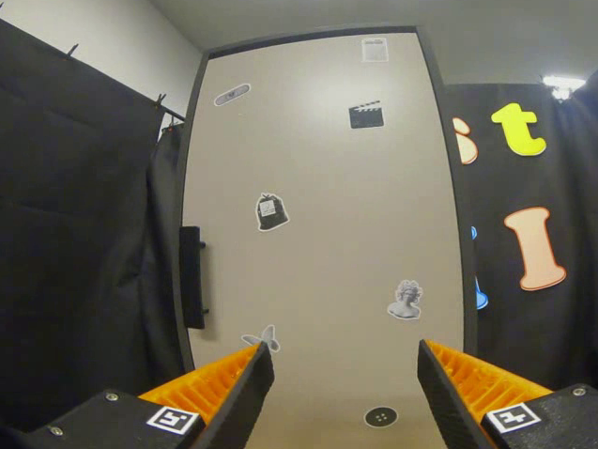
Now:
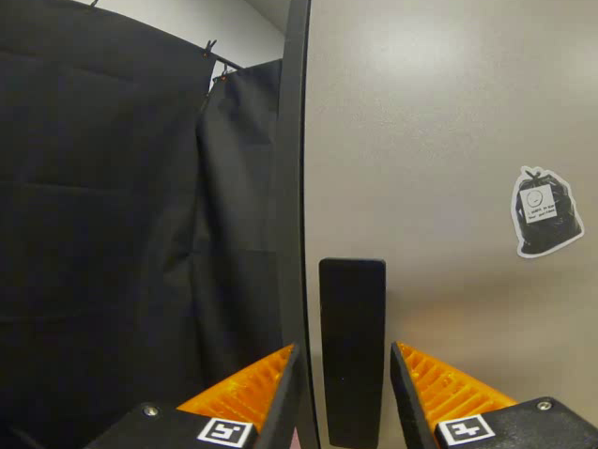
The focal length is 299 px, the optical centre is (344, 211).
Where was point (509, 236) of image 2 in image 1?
[254, 225]
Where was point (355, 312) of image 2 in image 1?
[188, 251]
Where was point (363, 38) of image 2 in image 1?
[211, 138]
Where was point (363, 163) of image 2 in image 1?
[203, 197]
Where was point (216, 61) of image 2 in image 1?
[165, 113]
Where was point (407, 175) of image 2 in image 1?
[217, 201]
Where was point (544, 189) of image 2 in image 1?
[270, 202]
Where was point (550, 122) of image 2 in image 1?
[280, 173]
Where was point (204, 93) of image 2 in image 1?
[154, 142]
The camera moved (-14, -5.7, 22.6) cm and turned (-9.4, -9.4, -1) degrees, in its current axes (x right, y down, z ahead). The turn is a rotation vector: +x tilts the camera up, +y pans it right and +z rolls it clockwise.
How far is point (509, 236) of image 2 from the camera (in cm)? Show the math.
In image 1: (254, 225)
Lens distortion: too large to triangulate
Depth ≈ 14.3 cm
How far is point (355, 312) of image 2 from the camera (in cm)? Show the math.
In image 1: (188, 251)
Lens distortion: too large to triangulate
Depth ≈ 13.2 cm
